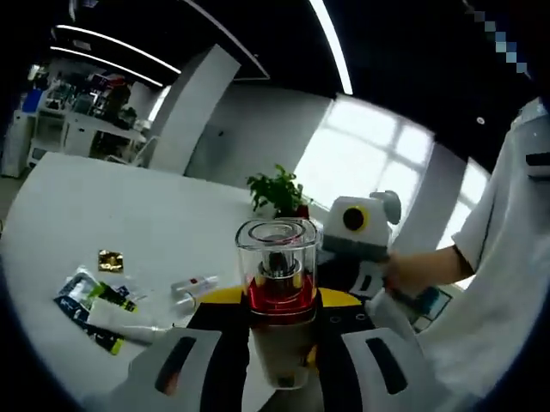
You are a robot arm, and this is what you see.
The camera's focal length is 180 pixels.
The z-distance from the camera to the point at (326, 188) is 2.6 meters.
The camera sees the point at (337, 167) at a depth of 2.5 meters.
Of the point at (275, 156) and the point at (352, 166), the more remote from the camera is the point at (275, 156).
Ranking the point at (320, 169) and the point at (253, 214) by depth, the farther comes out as the point at (320, 169).
